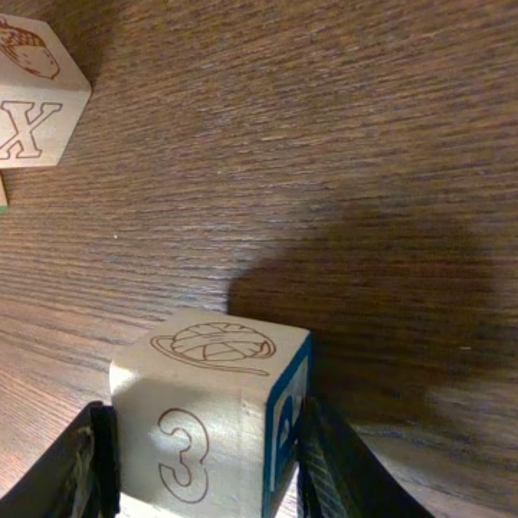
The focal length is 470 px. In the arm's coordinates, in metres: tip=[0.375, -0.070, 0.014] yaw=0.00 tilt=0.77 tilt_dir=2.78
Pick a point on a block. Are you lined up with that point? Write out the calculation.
Block: pixel (212, 374)
Where the gripper would land if lowered vertically: (190, 425)
Error right in the image: about 0.009 m
Error up in the image: about 0.016 m
Image right, in the arm's axes = (cos(yaw), sin(yaw)) = (cos(0.00), sin(0.00)) = (1.000, 0.000)
Image up, in the arm's axes = (-sin(yaw), cos(yaw)) = (0.000, 1.000)
Move = error right * image right + error up * image up = 0.009 * (1.000, 0.000) + 0.016 * (0.000, 1.000) = (0.009, 0.016) m
Target = tip + move = (0.375, -0.070) + (0.009, 0.016) = (0.384, -0.054) m
Distance to move = sqrt(0.009^2 + 0.016^2) = 0.018 m
Lined up (within 0.02 m)? 0.018 < 0.02, so yes
